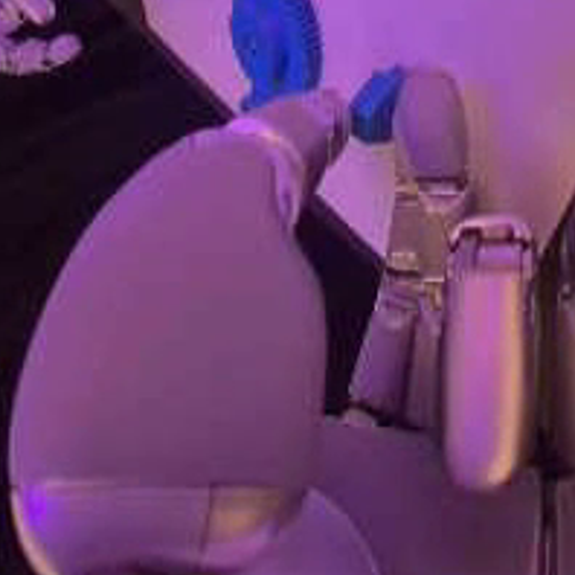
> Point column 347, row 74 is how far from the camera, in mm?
It's roughly 156 millimeters from the lens.
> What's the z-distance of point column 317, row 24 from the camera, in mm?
Roughly 153 millimeters from the viewpoint.
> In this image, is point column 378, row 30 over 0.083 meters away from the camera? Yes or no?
yes
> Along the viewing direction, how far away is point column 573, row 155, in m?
0.094 meters from the camera.
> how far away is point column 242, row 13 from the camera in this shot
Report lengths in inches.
It's 6.6 inches away.
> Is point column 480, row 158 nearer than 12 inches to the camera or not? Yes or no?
yes
